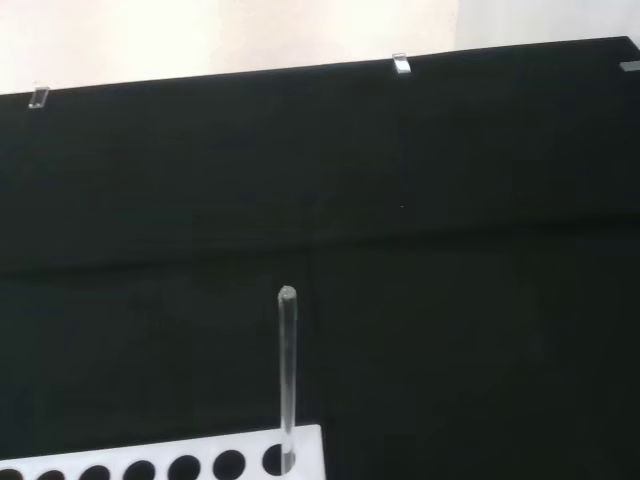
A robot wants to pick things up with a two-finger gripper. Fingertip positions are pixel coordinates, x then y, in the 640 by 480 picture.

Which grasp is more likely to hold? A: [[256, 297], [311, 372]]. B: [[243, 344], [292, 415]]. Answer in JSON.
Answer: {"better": "A", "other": "misses"}

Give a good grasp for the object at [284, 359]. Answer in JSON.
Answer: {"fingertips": [[262, 293], [308, 375]]}

